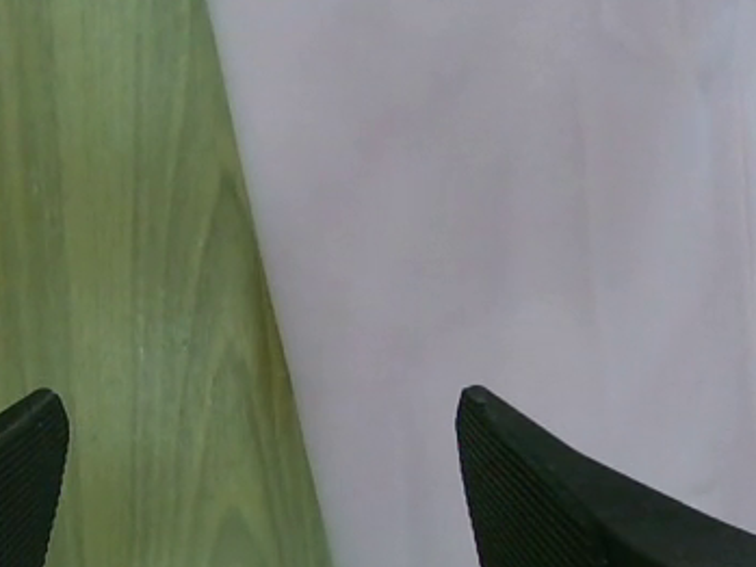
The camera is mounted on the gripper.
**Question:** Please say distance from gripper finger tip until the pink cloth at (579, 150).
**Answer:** 109 millimeters

